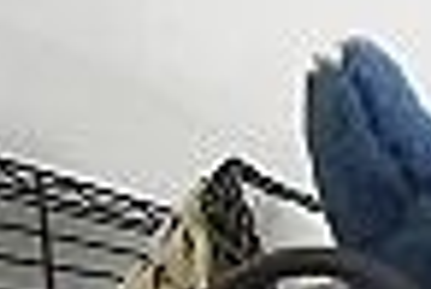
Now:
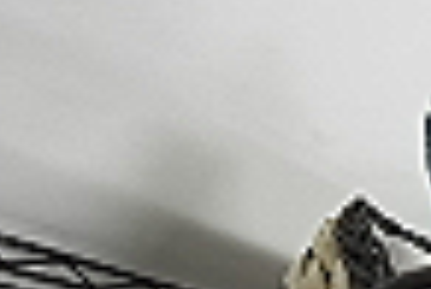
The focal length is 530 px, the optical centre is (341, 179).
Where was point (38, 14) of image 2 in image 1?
out of view
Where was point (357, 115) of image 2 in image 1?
[213, 10]
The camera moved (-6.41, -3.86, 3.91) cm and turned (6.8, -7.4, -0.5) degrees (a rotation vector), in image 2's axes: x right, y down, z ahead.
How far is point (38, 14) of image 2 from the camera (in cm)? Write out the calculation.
Match in image 1: out of view, so can't triangulate
Depth by eye ≈ 33.7 cm
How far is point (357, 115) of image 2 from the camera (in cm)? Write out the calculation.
Match in image 1: (213, 10)
Lens distortion: small
With the camera's turn undone = (213, 10) rotated by (-6.8, 7.4, 0.5) degrees = (288, 79)
Shift in x = 288 - 357 = -69 px
Pixels from centre = 288 - 341 = -53 px
Depth = (focal length * move right - pixels from centre * move ahead) / shift = (530 * (-6.41) - (-53) * 3.91) / (-69) = (-3397.3 - (-207.23)) / (-69) = -3190.07 / (-69) = 46.2 cm
